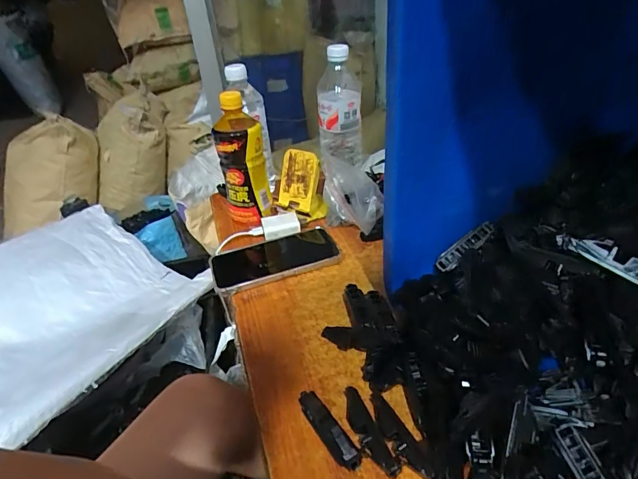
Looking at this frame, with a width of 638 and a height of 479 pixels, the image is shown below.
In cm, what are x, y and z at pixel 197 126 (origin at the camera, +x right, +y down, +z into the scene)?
(-40.4, -37.7, 135.6)

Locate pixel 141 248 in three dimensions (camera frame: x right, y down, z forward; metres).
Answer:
(-0.427, 0.023, 0.978)

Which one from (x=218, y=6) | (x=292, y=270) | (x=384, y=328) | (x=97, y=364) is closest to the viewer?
(x=384, y=328)

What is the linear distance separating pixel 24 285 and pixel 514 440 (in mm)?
865

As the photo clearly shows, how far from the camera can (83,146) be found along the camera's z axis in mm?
1267

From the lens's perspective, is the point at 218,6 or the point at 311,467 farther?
the point at 218,6

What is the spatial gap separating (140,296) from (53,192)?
68.0cm

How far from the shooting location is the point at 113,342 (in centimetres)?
71.2

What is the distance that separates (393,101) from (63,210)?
1.238 m

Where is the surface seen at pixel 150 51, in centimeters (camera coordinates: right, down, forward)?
(-75.1, -83.6, 181.6)

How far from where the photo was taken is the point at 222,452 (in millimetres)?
424

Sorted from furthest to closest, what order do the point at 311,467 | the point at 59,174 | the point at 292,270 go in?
1. the point at 59,174
2. the point at 292,270
3. the point at 311,467

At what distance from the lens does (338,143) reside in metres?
0.687

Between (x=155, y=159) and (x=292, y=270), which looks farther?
(x=155, y=159)

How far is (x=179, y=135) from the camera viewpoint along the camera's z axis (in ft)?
4.513

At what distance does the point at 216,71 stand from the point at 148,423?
105.5 cm

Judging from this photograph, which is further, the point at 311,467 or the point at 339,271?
the point at 339,271

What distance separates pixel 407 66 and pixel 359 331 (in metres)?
0.253

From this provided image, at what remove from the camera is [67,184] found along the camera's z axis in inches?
50.75

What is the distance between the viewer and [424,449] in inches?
12.90

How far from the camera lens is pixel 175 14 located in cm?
163.9

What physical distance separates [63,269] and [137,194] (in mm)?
608

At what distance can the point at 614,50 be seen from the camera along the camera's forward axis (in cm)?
43.0
